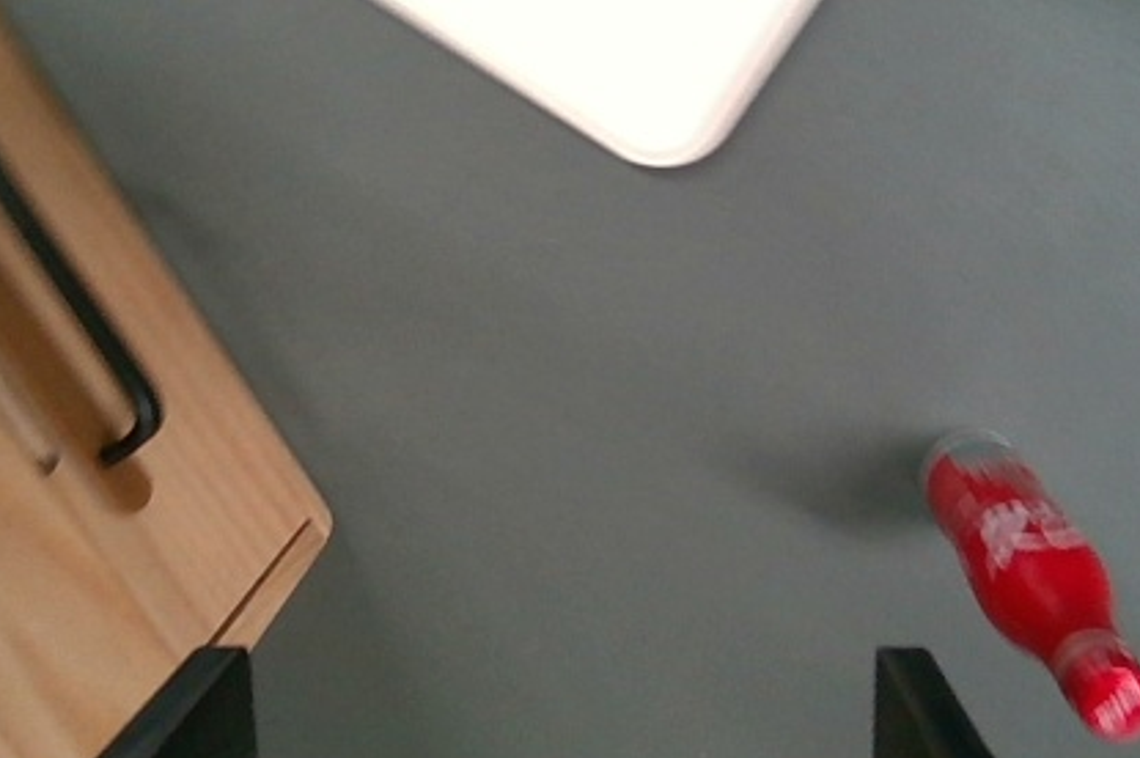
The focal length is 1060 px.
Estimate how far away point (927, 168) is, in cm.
50.7
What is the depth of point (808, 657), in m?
0.578
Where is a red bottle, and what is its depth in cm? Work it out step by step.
Pixel: (1039, 580)
Endpoints: (993, 619), (1094, 552)
Size in pixels = sqrt((1094 - 993)^2 + (619 - 552)^2) = 121 px
Physical size: about 5.2 cm
Depth = focal length * physical size / size in pixels = 1060 * 5.2 / 121 = 45.6 cm
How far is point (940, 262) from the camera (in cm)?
51.9
